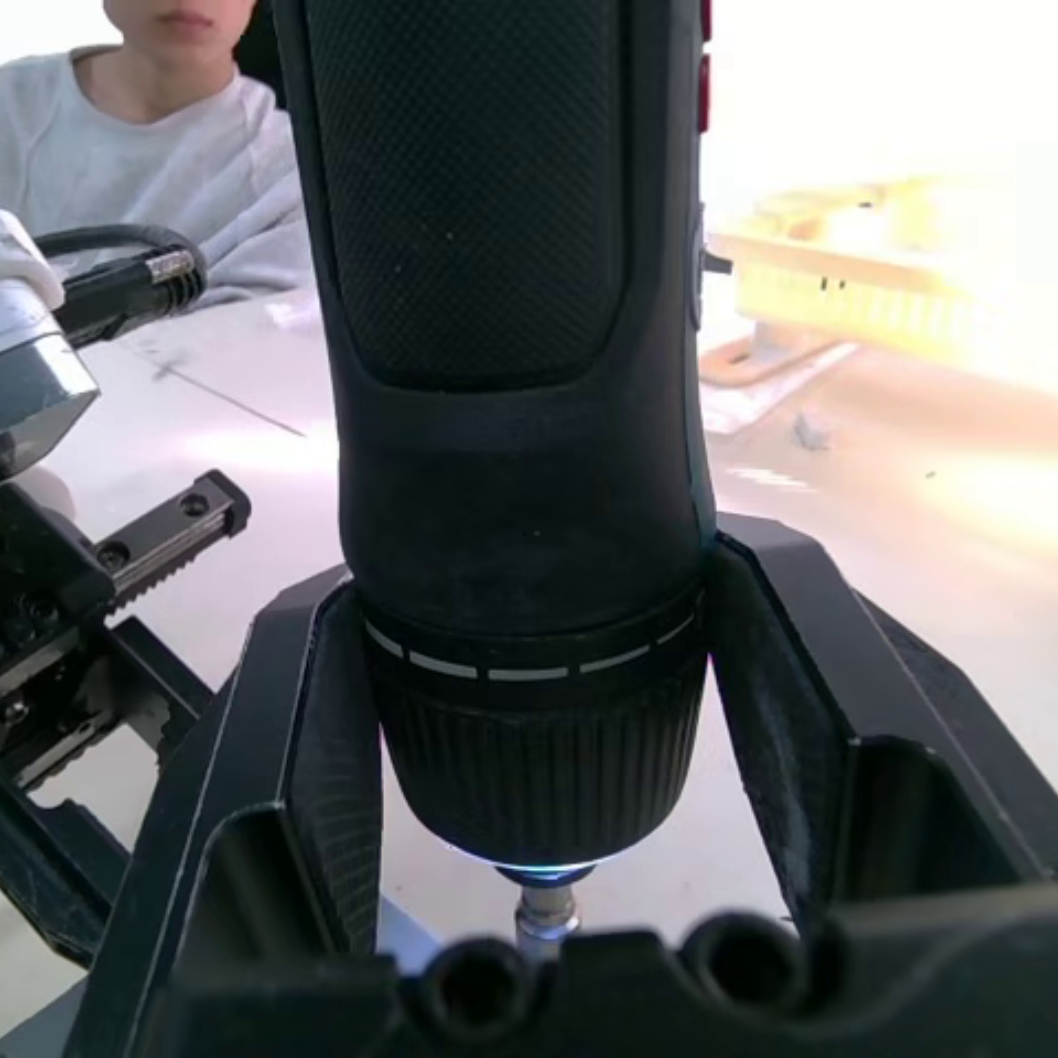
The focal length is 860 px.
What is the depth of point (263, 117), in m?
0.846
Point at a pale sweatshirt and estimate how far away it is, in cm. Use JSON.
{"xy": [210, 175], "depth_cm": 84.6}
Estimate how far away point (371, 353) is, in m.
0.073
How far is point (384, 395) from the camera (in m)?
0.074
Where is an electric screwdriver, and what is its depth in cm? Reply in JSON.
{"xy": [499, 153], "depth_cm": 6.2}
